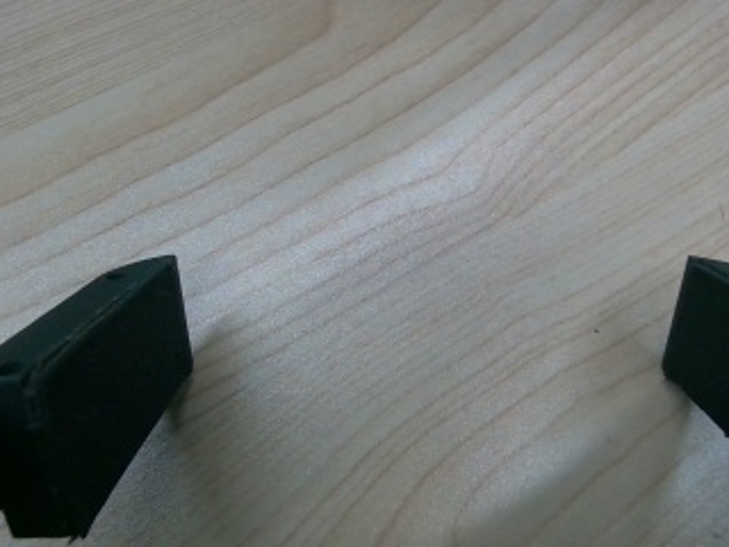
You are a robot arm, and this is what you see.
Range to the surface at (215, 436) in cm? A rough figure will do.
It's roughly 13 cm from the lens.
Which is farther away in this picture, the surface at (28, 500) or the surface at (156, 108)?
The surface at (156, 108) is further.
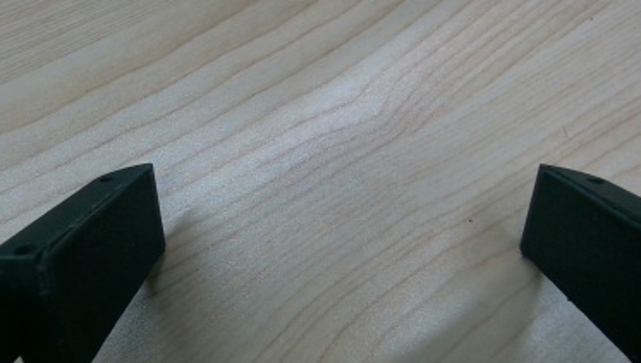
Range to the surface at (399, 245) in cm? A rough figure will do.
It's roughly 14 cm from the lens.
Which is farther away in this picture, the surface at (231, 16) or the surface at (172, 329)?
The surface at (231, 16) is further.
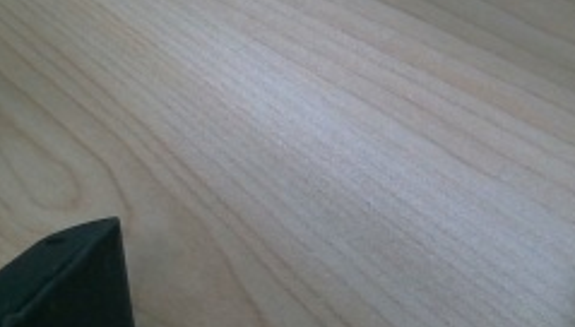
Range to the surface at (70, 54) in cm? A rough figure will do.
It's roughly 14 cm from the lens.
